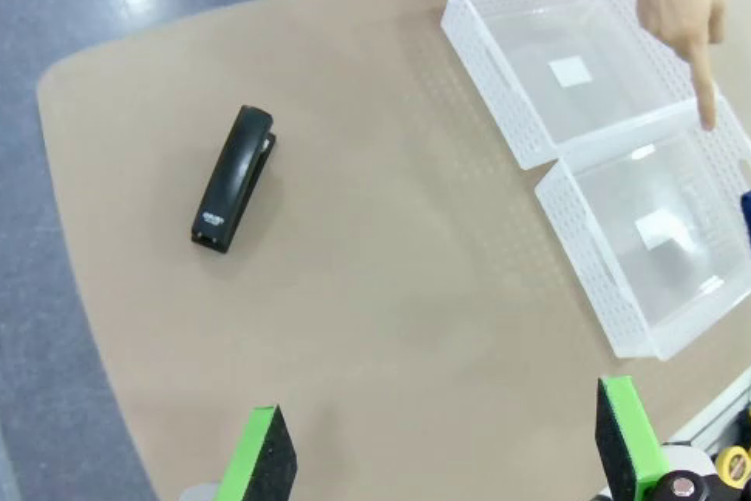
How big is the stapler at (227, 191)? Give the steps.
Physical size ≈ 12.0 cm
Opposite edges: (204, 245), (264, 110)
Size in pixels = √((264 − 204)² + (245 − 110)²) = 148 px
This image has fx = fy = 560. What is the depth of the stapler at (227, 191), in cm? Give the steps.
Distance from the camera = focal length × physical size / size in pixels = 560 × 12.0 / 148 = 45.4 cm
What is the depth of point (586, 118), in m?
0.61
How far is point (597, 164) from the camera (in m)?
0.59
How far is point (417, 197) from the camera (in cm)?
52.5
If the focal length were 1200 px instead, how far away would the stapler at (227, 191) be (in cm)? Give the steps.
Distance from the camera = focal length × physical size / size in pixels = 1200 × 12.0 / 148 = 97.3 cm
